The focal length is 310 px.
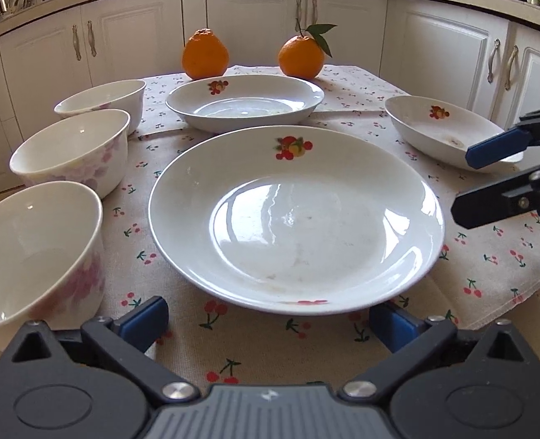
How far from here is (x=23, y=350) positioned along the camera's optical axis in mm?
62

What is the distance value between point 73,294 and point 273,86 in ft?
1.193

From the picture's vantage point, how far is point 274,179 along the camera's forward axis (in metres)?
0.238

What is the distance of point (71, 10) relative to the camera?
2.381 ft

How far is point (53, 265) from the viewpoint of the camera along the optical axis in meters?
0.154

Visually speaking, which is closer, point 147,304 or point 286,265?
point 147,304

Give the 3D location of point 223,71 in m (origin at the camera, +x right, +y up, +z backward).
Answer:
(-0.078, 0.252, -0.479)

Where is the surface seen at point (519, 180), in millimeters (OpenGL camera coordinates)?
(109, 18, -101)

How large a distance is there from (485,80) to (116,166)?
0.990 metres

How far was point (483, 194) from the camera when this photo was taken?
116mm

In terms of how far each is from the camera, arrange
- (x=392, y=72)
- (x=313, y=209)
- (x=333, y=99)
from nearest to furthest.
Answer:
(x=313, y=209)
(x=333, y=99)
(x=392, y=72)

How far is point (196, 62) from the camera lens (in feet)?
1.472

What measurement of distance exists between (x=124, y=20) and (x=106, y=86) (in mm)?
800

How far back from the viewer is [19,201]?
0.144 metres

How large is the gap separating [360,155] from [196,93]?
242 mm

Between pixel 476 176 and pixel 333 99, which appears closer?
pixel 476 176

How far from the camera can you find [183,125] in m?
0.335

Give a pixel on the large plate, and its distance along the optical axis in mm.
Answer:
(298, 218), 203 mm
